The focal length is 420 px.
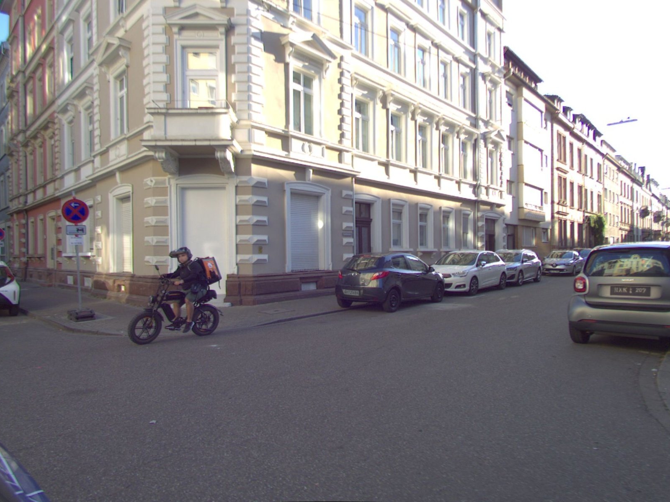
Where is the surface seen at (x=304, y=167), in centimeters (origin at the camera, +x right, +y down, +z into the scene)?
(-95, -255, 1310)

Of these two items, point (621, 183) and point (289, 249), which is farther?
point (621, 183)

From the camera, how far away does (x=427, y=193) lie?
62.6ft

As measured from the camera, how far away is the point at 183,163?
11.6 meters

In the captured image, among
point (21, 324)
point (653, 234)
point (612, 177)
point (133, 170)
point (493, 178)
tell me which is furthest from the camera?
point (653, 234)

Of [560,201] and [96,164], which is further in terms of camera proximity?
[560,201]

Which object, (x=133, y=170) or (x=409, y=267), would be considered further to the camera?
(x=133, y=170)

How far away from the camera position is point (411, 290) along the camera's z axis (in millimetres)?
10772

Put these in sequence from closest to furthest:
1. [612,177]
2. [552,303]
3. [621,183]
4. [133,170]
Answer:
1. [552,303]
2. [133,170]
3. [612,177]
4. [621,183]

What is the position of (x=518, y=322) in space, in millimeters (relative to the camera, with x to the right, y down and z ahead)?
(3770, 1425, 8622)

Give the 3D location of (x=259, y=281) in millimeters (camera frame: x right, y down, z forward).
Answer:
(-2114, 841, 11708)

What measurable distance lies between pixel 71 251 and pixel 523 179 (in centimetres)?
2603

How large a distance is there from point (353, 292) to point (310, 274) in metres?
3.17

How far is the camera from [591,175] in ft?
142

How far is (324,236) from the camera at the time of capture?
13.9 m

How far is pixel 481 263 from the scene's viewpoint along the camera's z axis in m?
14.4

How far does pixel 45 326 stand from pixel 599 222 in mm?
47470

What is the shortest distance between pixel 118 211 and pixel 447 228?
14608mm

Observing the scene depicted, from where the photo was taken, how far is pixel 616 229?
52.6 metres

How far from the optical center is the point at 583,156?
40549 millimetres

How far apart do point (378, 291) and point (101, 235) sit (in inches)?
410

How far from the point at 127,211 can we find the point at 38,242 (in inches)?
485

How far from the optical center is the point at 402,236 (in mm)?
17895
